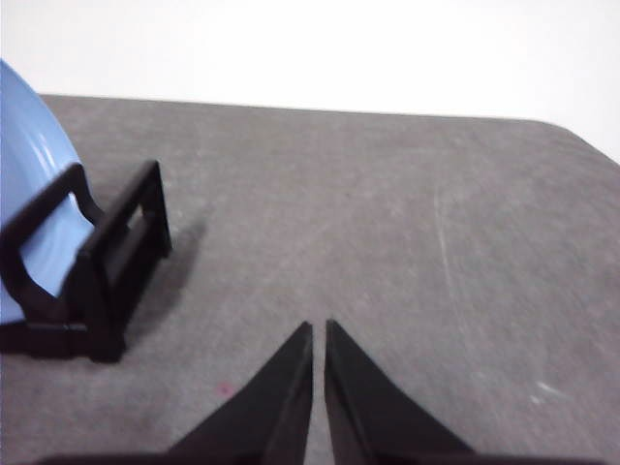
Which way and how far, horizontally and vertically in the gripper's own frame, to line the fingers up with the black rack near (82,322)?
13.9 cm to the left; 7.2 cm down
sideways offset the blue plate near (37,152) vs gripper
20.7 cm to the left
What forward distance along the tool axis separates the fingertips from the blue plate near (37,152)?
21.9 cm
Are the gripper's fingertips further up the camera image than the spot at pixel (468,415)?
yes
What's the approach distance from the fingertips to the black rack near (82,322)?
11.8 cm
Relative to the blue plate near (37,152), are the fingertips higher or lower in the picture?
lower
